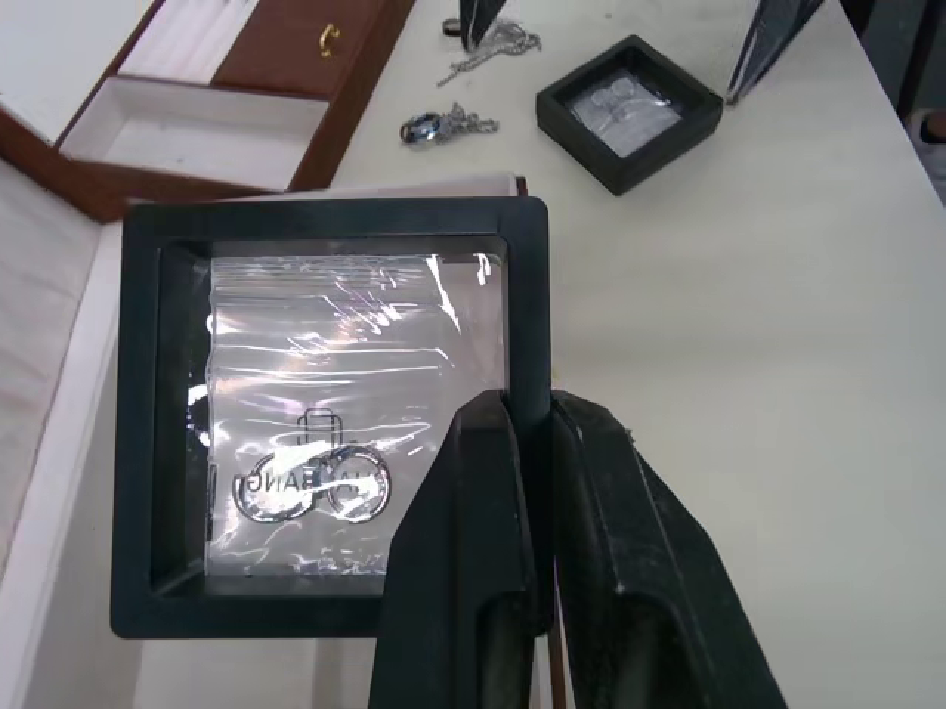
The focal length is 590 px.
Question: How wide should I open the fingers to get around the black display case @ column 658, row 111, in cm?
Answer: 7.2

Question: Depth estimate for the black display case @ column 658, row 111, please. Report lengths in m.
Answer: 0.310

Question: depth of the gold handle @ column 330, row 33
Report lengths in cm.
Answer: 33.1

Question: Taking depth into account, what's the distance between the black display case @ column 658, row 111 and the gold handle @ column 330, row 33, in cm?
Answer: 18.9

